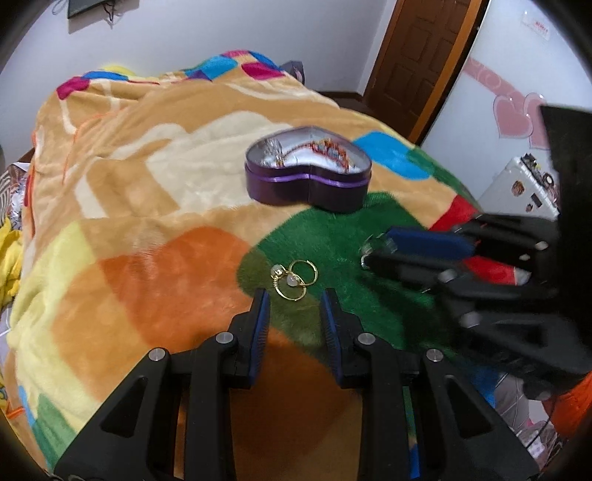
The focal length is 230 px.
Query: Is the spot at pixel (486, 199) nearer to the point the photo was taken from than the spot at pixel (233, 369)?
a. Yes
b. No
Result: b
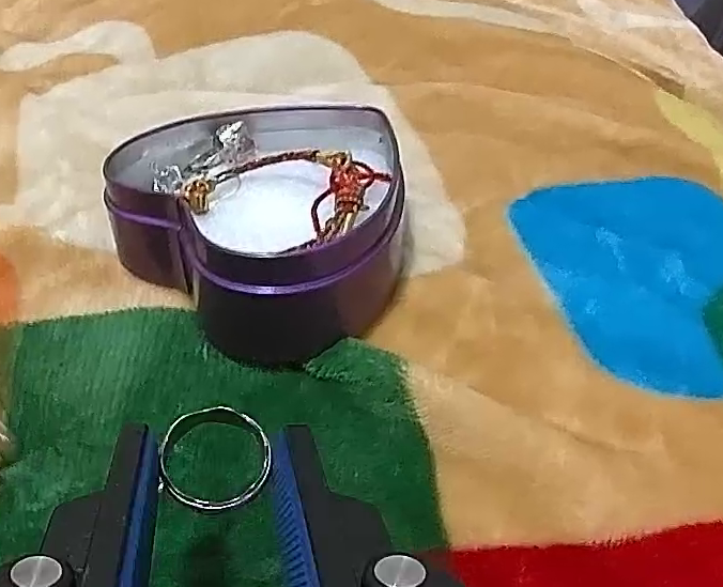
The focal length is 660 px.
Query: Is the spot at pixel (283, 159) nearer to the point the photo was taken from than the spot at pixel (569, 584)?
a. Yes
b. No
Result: b
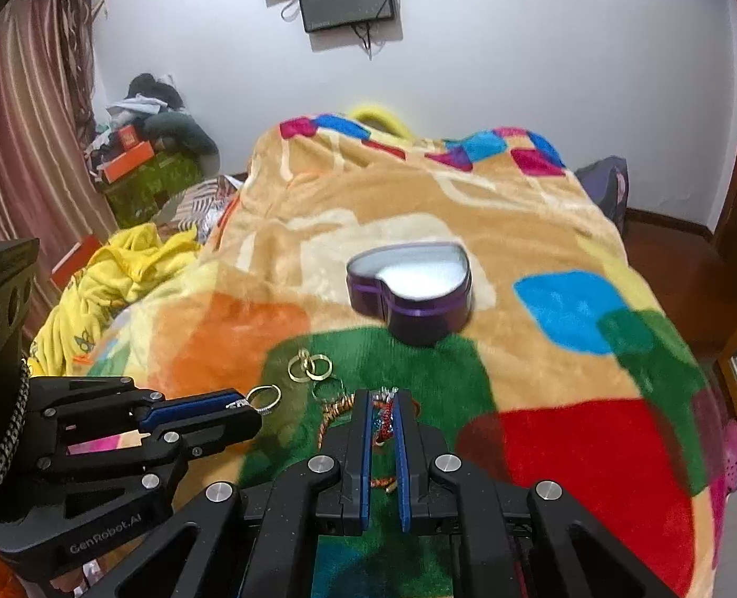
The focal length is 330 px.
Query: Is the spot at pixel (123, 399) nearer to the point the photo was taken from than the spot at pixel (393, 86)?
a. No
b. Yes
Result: b
